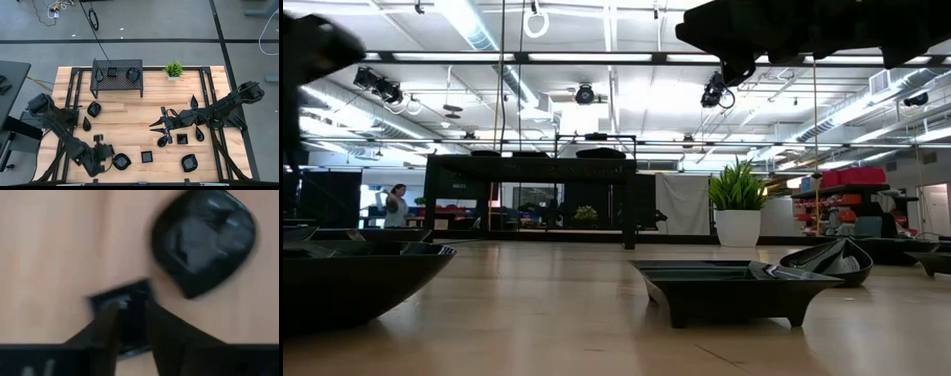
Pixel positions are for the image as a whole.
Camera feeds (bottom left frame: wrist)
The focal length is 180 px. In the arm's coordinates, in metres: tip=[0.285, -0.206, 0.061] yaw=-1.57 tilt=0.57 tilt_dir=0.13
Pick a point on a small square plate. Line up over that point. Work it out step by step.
Small square plate: pixel (124, 297)
Where the gripper would land: (133, 313)
Offset right in the picture ≈ -0.009 m
Offset up in the picture ≈ 0.014 m
Picture right, in the arm's axes = (cos(yaw), sin(yaw)) = (cos(-1.57), sin(-1.57)) = (0.001, -1.000)
Picture up, in the arm's axes = (-sin(yaw), cos(yaw)) = (1.000, 0.001)
Move = offset right × picture right + offset up × picture up = -0.009 × (0.001, -1.000) + 0.014 × (1.000, 0.001) = (0.014, 0.009) m
New position = tip + move = (0.285, -0.206) + (0.014, 0.009) = (0.299, -0.197) m
Length of the move = √(0.014² + 0.009²) = 0.017 m
Already lined up (within 0.02 m)? 0.017 < 0.02, so yes
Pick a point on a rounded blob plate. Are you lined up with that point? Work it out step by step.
Rounded blob plate: pixel (203, 237)
Where the gripper would land: (133, 313)
Offset right in the picture ≈ 0.060 m
Offset up in the picture ≈ 0.062 m
Picture right, in the arm's axes = (cos(yaw), sin(yaw)) = (cos(-1.57), sin(-1.57)) = (0.001, -1.000)
Picture up, in the arm's axes = (-sin(yaw), cos(yaw)) = (1.000, 0.001)
Move = offset right × picture right + offset up × picture up = 0.060 × (0.001, -1.000) + 0.062 × (1.000, 0.001) = (0.062, -0.060) m
New position = tip + move = (0.285, -0.206) + (0.062, -0.060) = (0.347, -0.266) m
Length of the move = √(0.062² + (-0.060)²) = 0.086 m
Lined up (within 0.02 m)? 0.086 ≥ 0.02, so no
